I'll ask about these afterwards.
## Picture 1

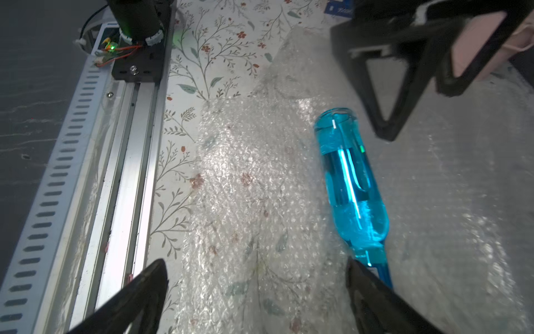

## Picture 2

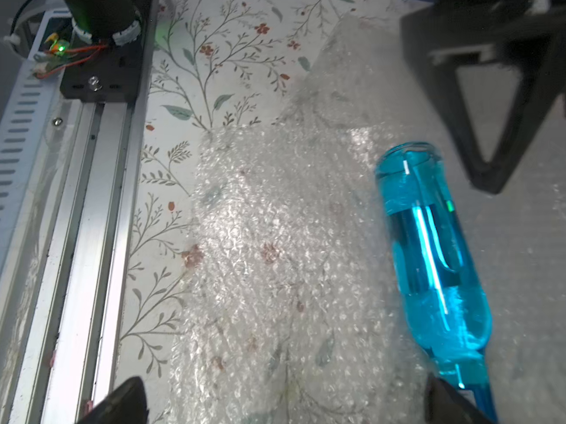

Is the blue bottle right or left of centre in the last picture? right
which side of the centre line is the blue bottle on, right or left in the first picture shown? right
